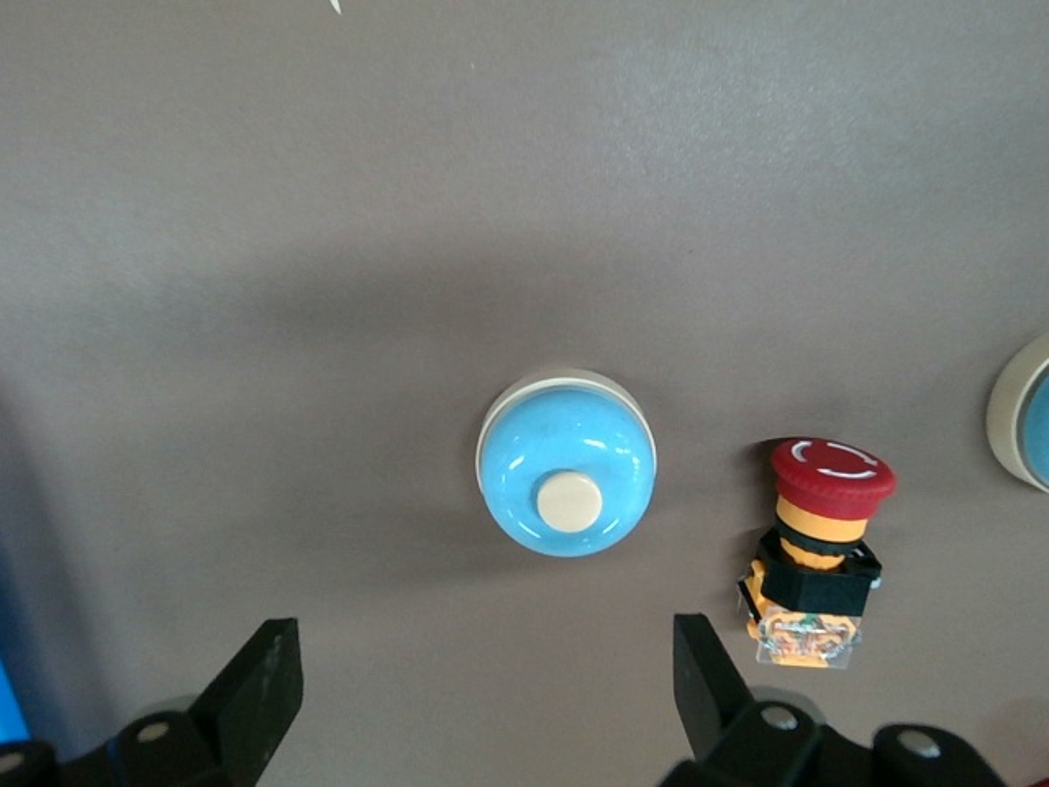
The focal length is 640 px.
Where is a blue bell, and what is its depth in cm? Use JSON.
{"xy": [566, 466], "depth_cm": 19.7}
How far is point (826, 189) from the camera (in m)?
0.207
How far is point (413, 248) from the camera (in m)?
0.216
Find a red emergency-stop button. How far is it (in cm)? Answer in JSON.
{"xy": [817, 541], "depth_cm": 21.0}
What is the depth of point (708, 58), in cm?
19.7
